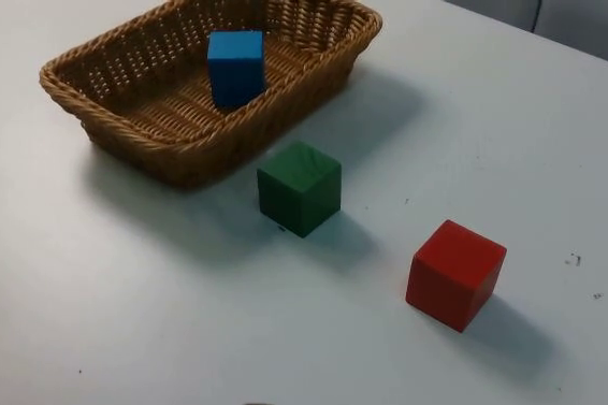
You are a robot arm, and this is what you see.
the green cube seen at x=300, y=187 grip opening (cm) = 8.0
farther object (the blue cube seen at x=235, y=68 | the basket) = blue cube
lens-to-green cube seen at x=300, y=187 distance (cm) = 50.6
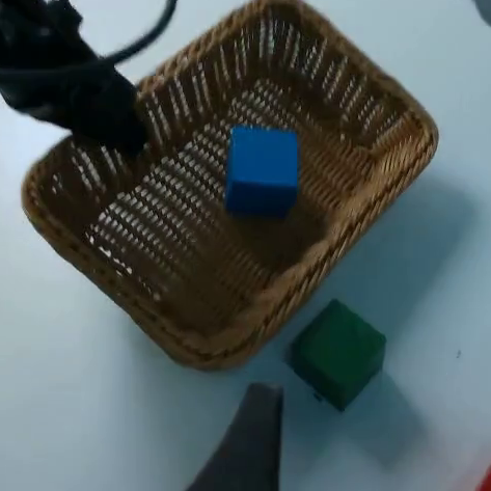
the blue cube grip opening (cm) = 5.7
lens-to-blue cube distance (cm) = 50.4
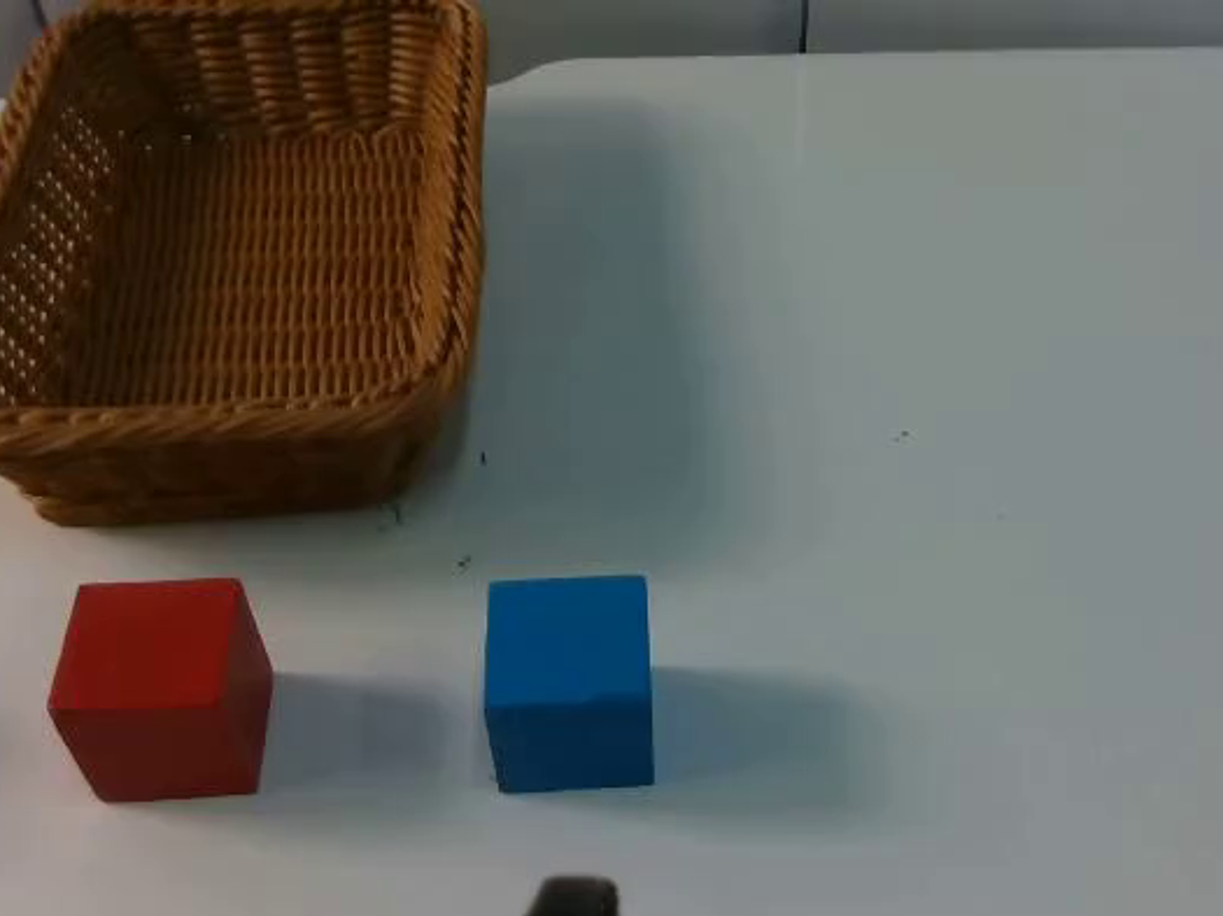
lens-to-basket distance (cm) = 46.6
